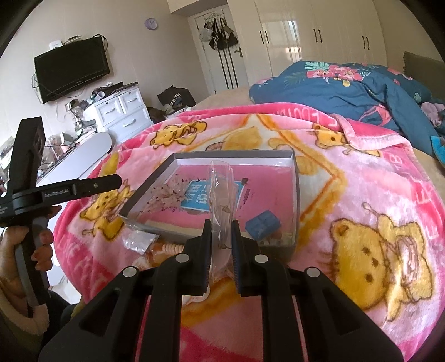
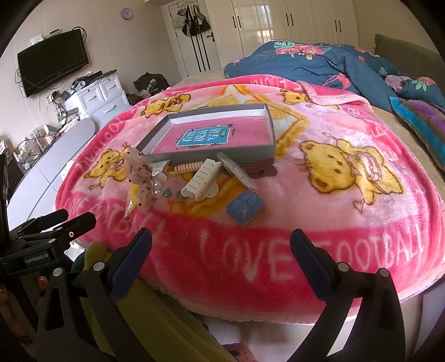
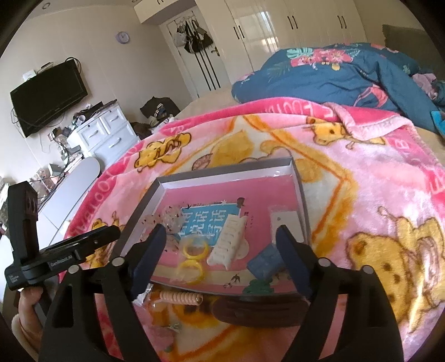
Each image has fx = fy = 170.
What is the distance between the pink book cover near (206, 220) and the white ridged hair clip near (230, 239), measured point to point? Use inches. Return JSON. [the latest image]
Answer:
{"answer_in": 3.6}
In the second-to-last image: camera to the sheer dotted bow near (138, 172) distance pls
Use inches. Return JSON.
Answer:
{"answer_in": 9.0}
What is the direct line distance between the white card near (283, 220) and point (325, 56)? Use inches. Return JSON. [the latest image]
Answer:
{"answer_in": 20.9}
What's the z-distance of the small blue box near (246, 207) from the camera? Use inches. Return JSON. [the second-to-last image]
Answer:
{"answer_in": 8.3}
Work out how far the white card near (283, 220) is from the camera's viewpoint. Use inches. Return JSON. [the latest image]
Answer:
{"answer_in": 8.7}
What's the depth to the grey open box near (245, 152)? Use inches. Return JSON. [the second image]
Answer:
{"answer_in": 11.4}
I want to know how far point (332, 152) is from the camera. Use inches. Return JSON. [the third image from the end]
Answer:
{"answer_in": 13.9}
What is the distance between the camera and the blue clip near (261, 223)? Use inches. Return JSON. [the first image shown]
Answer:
{"answer_in": 8.9}
